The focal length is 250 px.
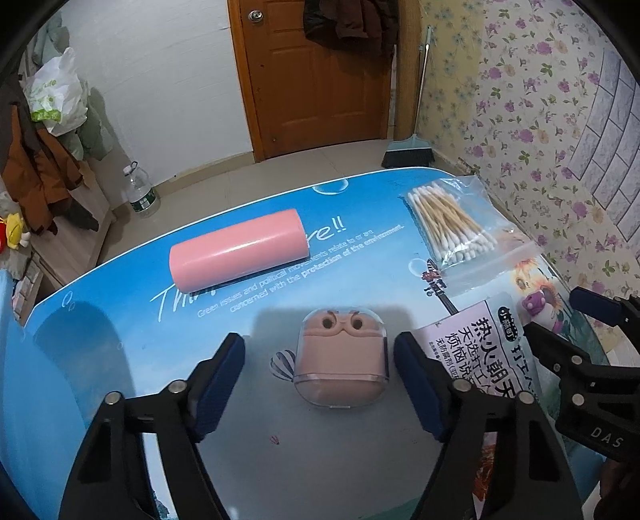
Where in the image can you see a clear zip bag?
[472, 236]

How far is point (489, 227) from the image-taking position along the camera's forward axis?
0.503 feet

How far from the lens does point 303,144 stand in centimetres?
135.1

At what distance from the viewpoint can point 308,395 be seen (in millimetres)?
91

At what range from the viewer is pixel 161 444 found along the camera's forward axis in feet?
0.140

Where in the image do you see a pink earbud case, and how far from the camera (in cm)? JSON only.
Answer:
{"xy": [341, 362], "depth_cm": 9.4}

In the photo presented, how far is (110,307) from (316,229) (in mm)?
182

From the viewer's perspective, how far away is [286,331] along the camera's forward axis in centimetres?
13.1

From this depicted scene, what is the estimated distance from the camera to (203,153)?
1175 mm

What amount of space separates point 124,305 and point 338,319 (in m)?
0.166

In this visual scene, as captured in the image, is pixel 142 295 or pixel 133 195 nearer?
pixel 142 295

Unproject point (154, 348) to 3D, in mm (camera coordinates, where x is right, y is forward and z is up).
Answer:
(-105, 125, -49)

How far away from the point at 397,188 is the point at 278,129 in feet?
4.218

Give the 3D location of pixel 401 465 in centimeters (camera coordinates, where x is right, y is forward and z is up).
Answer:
(3.8, 8.2, -9.0)

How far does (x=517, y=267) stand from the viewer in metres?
0.148

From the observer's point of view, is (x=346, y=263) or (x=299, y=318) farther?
(x=346, y=263)

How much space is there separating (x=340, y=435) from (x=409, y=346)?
5.3 cm

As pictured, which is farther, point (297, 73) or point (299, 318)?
point (297, 73)

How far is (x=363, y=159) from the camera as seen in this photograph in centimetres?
129.8
